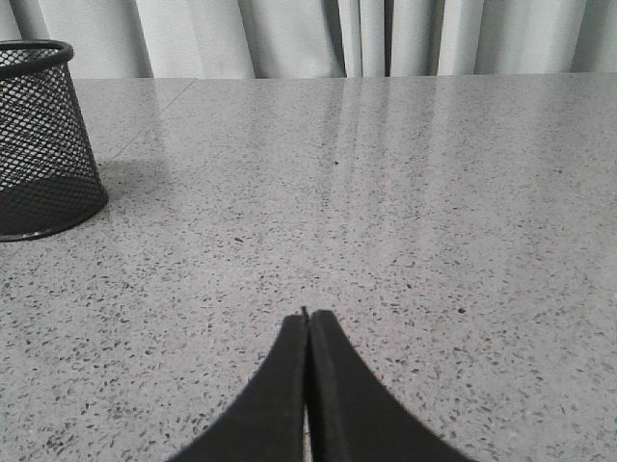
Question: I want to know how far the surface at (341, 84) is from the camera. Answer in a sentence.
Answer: The picture puts the surface at (341, 84) at a depth of 21.5 inches.

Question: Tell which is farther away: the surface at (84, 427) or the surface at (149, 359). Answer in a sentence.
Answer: Of the surface at (84, 427) and the surface at (149, 359), the one sitting further away is the surface at (149, 359).

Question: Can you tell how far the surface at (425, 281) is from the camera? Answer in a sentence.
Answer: From the viewpoint of this photo, the surface at (425, 281) is 9.2 inches away.

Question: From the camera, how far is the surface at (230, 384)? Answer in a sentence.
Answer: In camera coordinates, the surface at (230, 384) has a depth of 7.2 inches.

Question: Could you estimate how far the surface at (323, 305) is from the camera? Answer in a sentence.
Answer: The surface at (323, 305) has a depth from the camera of 8.7 inches.

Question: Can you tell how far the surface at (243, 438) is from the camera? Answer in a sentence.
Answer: The scene depth at the surface at (243, 438) is 2.6 inches.

